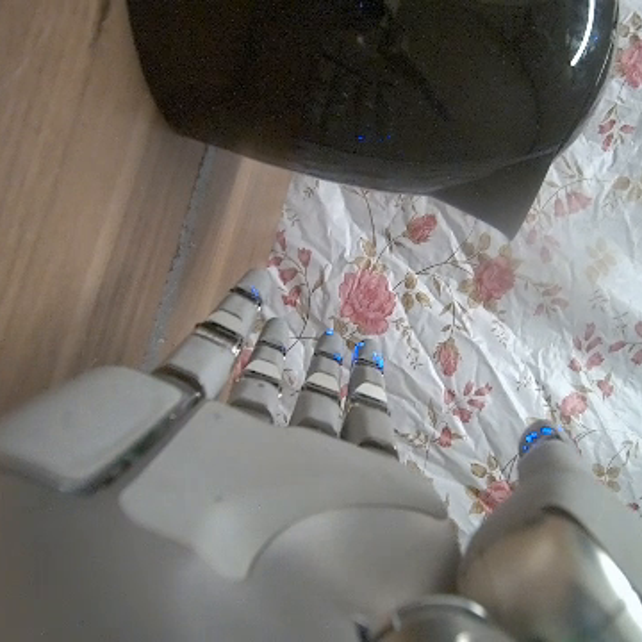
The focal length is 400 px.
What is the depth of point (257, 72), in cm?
16.9
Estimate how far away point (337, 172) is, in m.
0.211
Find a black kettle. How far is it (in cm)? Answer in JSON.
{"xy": [421, 97], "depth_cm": 17.2}
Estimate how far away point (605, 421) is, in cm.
54.4
